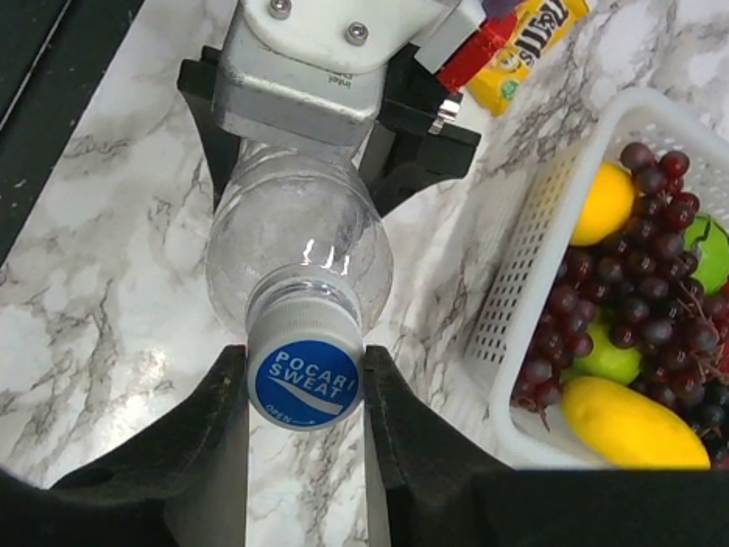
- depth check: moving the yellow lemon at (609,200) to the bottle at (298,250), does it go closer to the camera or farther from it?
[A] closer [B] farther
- [A]
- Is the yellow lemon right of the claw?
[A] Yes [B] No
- [A]
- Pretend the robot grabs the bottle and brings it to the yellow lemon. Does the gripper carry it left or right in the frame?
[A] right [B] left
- [A]
